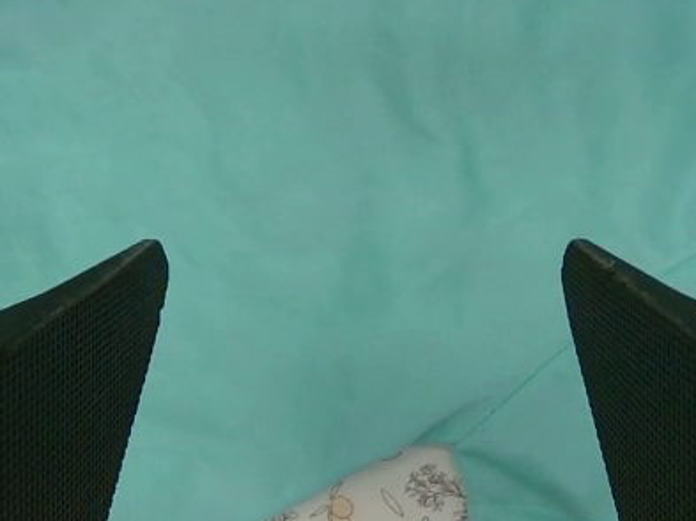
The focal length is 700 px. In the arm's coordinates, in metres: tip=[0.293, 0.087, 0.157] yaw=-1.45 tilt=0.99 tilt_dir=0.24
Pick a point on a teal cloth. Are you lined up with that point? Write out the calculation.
Teal cloth: at (365, 18)
Spot straight below the gripper: (428, 249)
Error right in the picture ≈ -0.027 m
Error up in the picture ≈ 0.099 m
Picture right, in the arm's axes = (cos(yaw), sin(yaw)) = (cos(-1.45), sin(-1.45)) = (0.121, -0.993)
Picture up, in the arm's axes = (-sin(yaw), cos(yaw)) = (0.993, 0.121)
Move = error right × picture right + error up × picture up = -0.027 × (0.121, -0.993) + 0.099 × (0.993, 0.121) = (0.095, 0.039) m
Goal = tip + move = (0.293, 0.087) + (0.095, 0.039) = (0.388, 0.126) m
Length of the move = √(0.095² + 0.039²) = 0.103 m
Lined up (within 0.02 m)? 0.103 ≥ 0.02, so no
